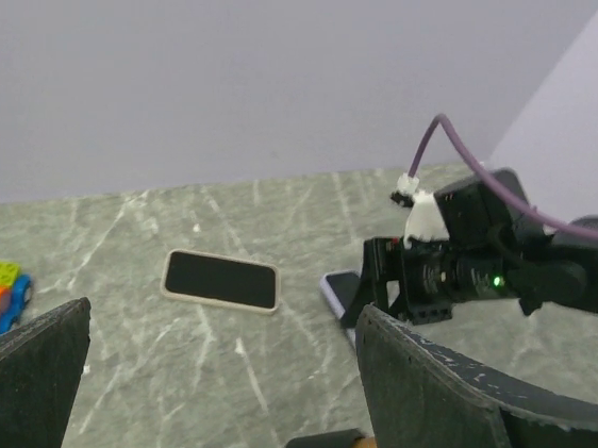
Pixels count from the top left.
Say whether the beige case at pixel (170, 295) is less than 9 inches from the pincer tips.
no
